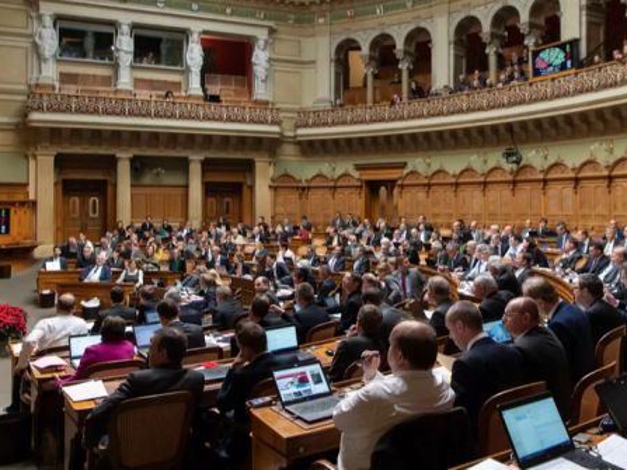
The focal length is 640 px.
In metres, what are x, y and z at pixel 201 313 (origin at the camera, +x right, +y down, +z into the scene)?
(-1.42, 1.00, 8.27)

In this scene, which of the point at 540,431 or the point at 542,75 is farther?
the point at 542,75

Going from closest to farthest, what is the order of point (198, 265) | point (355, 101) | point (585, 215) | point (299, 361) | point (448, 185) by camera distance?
1. point (299, 361)
2. point (198, 265)
3. point (585, 215)
4. point (448, 185)
5. point (355, 101)

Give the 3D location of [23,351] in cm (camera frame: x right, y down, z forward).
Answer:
(-267, 107, 609)

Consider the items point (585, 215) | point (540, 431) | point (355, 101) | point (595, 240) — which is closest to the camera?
point (540, 431)

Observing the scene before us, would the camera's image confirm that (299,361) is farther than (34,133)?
No

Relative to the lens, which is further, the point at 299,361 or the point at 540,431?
the point at 299,361

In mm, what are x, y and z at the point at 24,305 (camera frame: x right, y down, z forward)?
(-5668, 1381, 13005)

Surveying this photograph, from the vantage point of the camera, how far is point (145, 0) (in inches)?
863

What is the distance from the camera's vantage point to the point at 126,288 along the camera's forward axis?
11.7 metres

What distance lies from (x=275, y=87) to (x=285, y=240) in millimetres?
7786

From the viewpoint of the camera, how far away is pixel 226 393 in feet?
13.5

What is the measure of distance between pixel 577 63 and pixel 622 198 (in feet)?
11.9

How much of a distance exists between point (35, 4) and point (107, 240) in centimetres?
967

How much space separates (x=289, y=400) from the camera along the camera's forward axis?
3750 mm

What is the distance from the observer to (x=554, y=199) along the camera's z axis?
1738cm

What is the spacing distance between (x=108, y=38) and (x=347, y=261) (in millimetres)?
13892

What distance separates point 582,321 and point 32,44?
20906 mm

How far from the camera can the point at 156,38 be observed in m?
23.1

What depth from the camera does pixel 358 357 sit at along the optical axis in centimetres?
464

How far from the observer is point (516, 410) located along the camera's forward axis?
2.67 m

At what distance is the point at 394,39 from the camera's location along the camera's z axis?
22.5 meters

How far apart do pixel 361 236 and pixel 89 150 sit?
967 cm
